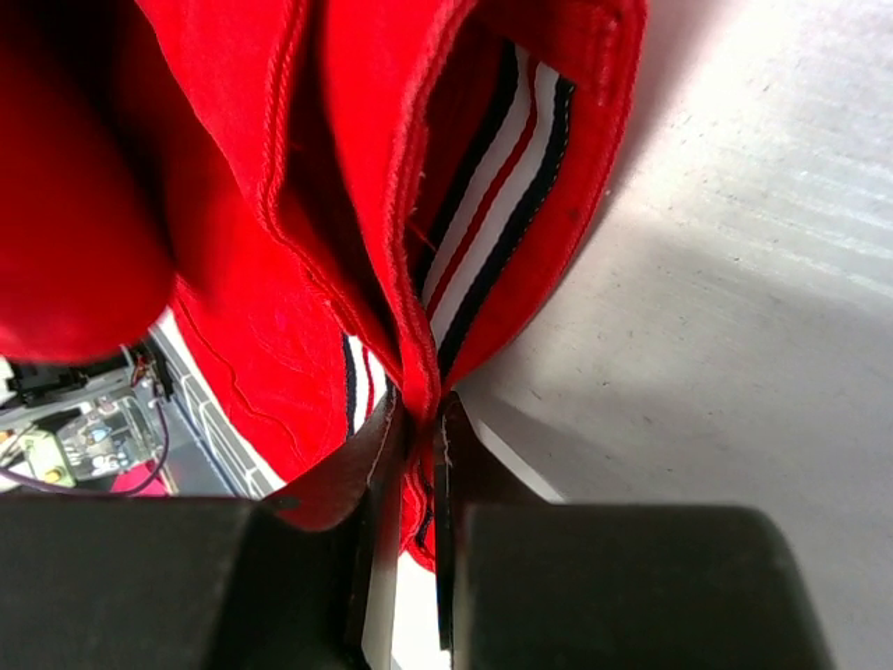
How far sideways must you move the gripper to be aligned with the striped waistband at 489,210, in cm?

1.5 cm right, roughly.

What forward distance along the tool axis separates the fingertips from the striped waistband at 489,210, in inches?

Still 0.3 in.

